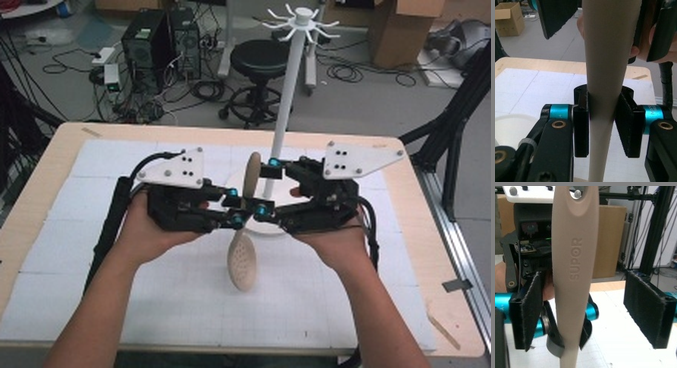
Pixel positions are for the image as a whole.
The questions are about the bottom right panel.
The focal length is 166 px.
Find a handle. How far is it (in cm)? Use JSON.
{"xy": [573, 262], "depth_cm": 8.2}
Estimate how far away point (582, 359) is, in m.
0.38
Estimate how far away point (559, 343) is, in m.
0.12
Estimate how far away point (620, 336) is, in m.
0.45
